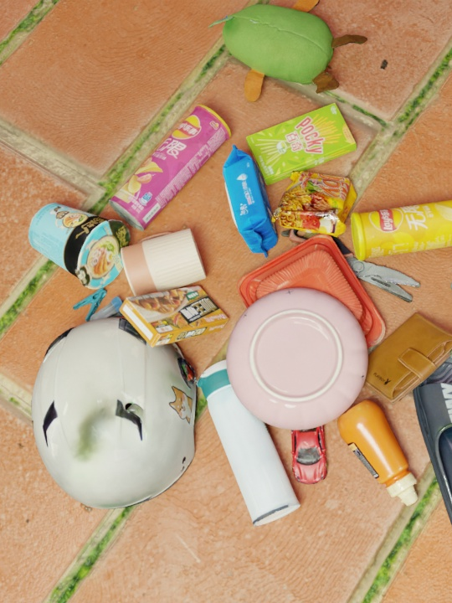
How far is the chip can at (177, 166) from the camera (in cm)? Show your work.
Edge pixels: (219, 114), (123, 218)
Actual span parallel to the image plane ≈ 22.0 cm
Span in the image = √((219 − 123)² + (218 − 114)²) = 142 px
Focal length ≈ 770 px
Depth = focal length × actual span ÷ span in the image = 770 × 22.0 ÷ 142 = 119.3 cm
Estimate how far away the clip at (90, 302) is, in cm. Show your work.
Edge pixels: (73, 308), (106, 290)
Actual span parallel to the image plane ≈ 5.7 cm
Span in the image = √((106 − 73)² + (308 − 290)²) = 38 px
Depth = focal length × actual span ÷ span in the image = 770 × 5.7 ÷ 38 = 115.5 cm
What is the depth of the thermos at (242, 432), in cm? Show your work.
Edge pixels: (216, 363), (278, 519)
Actual span parallel to the image plane ≈ 22.8 cm
Span in the image = √((278 − 216)² + (519 − 363)²) = 168 px
Depth = focal length × actual span ÷ span in the image = 770 × 22.8 ÷ 168 = 104.5 cm
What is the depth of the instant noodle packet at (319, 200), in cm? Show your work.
Edge pixels: (278, 204), (353, 203)
Actual span parallel to the image plane ≈ 11.3 cm
Span in the image = √((353 − 278)² + (204 − 203)²) = 75 px
Depth = focal length × actual span ÷ span in the image = 770 × 11.3 ÷ 75 = 116.0 cm
